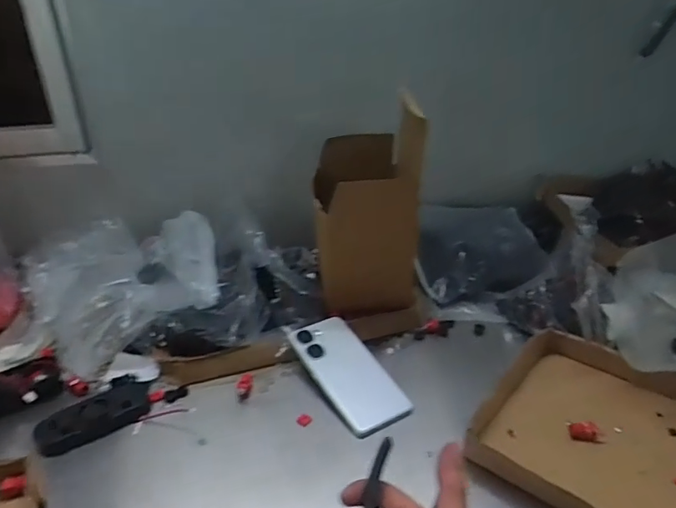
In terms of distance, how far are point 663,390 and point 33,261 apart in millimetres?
844

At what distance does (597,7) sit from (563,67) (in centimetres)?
12.5

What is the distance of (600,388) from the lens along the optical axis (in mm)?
559

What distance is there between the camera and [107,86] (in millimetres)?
841

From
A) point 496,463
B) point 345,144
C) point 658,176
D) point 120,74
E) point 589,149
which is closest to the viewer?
point 496,463

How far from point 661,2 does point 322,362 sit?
0.863 meters

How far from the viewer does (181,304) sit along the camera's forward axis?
615 millimetres

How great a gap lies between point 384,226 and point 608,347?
30.0 centimetres

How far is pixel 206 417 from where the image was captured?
56.8cm

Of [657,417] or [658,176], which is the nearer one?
[657,417]

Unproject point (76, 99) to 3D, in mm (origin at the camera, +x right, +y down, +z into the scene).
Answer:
(-376, -223, 734)

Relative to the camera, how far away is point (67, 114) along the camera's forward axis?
2.411 feet

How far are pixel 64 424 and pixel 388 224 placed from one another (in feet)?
1.426

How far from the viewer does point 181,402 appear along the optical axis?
586 mm

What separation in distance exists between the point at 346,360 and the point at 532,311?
0.258 m

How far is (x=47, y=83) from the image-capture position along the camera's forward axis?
71.3 centimetres

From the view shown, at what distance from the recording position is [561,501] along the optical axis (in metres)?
0.435

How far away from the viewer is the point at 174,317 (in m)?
0.641

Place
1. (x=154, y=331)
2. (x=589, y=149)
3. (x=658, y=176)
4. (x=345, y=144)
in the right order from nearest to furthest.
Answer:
(x=154, y=331) < (x=345, y=144) < (x=658, y=176) < (x=589, y=149)

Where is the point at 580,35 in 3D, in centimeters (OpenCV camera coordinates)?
(50.7, -45.7, 106.7)

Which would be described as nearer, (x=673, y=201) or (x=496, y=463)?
(x=496, y=463)

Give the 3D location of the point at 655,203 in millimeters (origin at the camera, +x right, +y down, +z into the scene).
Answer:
(555, -88, 892)
